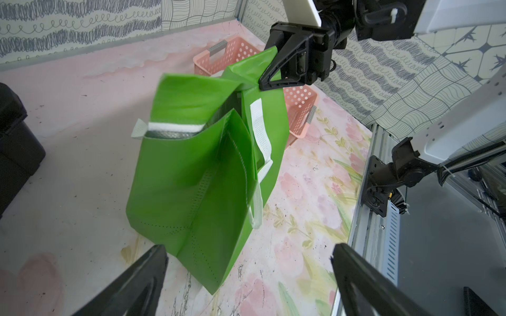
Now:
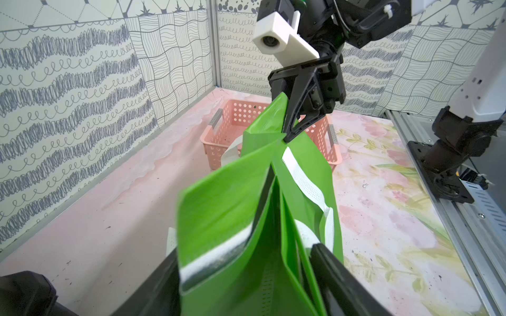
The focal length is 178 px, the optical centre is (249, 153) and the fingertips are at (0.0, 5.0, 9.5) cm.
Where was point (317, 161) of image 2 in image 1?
[280, 123]
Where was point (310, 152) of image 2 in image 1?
[277, 112]
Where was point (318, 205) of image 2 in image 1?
[263, 154]
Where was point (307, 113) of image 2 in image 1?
[290, 76]
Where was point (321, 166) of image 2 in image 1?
[282, 129]
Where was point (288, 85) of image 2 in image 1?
[283, 39]
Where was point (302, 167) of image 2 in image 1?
[265, 121]
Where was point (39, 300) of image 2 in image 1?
[11, 111]
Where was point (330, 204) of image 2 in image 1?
[272, 158]
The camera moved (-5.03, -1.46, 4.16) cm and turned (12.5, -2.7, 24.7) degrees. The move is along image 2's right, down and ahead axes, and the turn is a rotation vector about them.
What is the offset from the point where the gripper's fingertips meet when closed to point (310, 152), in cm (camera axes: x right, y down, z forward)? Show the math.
Match in image 1: (277, 112)
Lens distortion: small
With the camera's turn undone = (277, 112) rotated by (-12.5, 2.7, -24.7) degrees = (273, 141)
Shift in x = 273 − 310 = -37 px
Pixels from centre = 273 − 249 = 24 px
Depth = (focal length × move right − pixels from centre × move ahead) / shift = (178 × (-5.03) − 24 × 4.16) / (-37) = (-895.34 − 99.84) / (-37) = -995.18 / (-37) = 26.9 cm
Right of the camera = (x − centre x) × depth / focal length = (310 − 249) × 26.9 / 178 = 9.2 cm
Down from the camera = (y − centre y) × depth / focal length = (152 − 153) × 26.9 / 178 = -0.2 cm
From the fingertips = (right, down, depth) − fingertips = (9.2, -0.2, 26.9) − (0.0, 5.0, 9.5) = (9.2, -5.2, 17.4) cm
Between the fingers? no
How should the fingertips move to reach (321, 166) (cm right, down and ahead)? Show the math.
Match in image 1: (282, 129)
Lens distortion: small
With the camera's turn undone = (282, 129) rotated by (-12.5, 2.7, -24.7) degrees = (285, 153)
Shift in x = 285 − 321 = -36 px
Pixels from centre = 285 − 249 = 36 px
Depth = (focal length × move right − pixels from centre × move ahead) / shift = (178 × (-5.03) − 36 × 4.16) / (-36) = (-895.34 − 149.76) / (-36) = -1045.1 / (-36) = 29.0 cm
Right of the camera ≈ 11.7 cm
Down from the camera ≈ 1.9 cm
From the fingertips = (right, down, depth) − fingertips = (11.7, 1.9, 29.0) − (0.0, 5.0, 9.5) = (11.7, -3.1, 19.5) cm
Between the fingers? no
